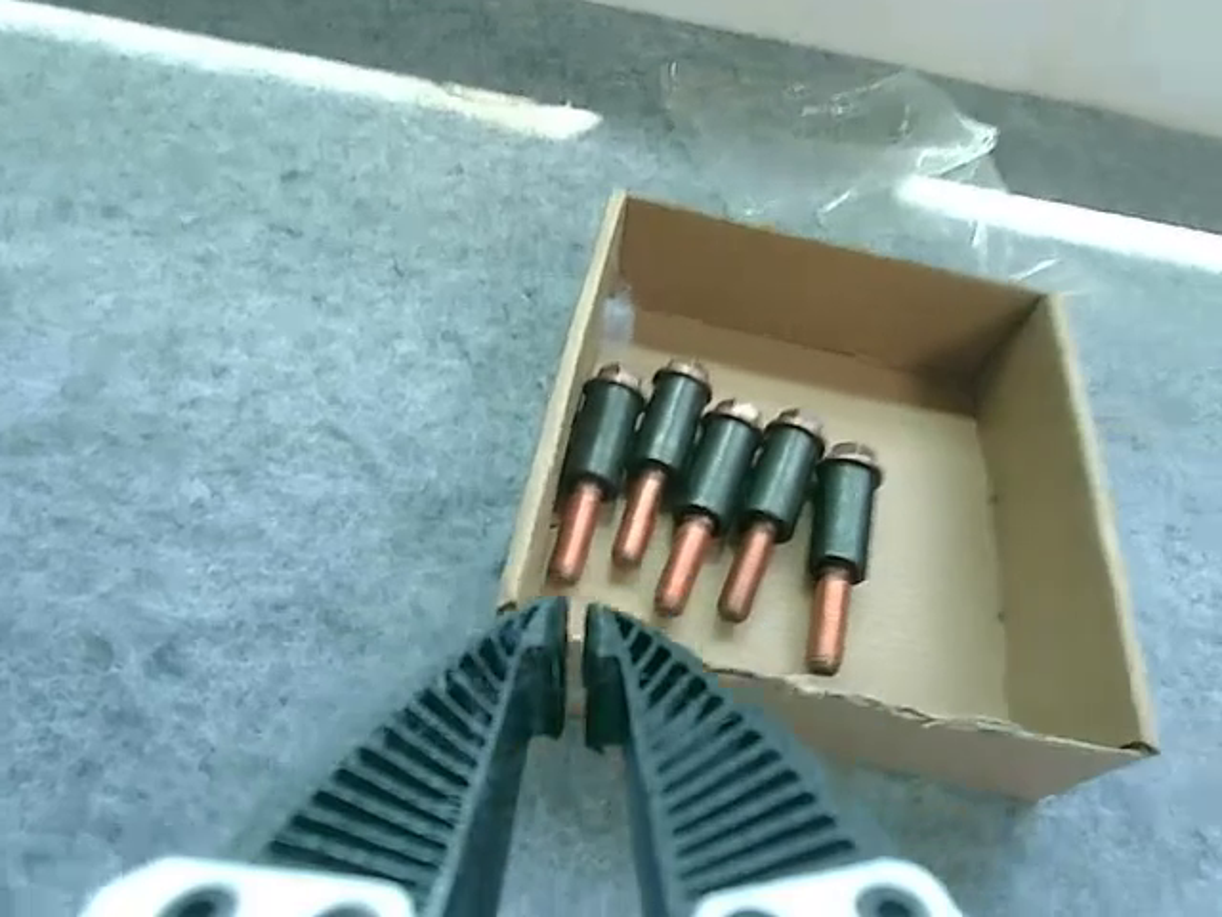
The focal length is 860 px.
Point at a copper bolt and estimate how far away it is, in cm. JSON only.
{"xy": [694, 535], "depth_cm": 25.0}
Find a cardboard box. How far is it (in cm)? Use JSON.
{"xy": [990, 677], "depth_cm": 25.2}
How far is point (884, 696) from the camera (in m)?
0.24
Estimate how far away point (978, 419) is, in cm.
30.7
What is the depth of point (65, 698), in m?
0.21
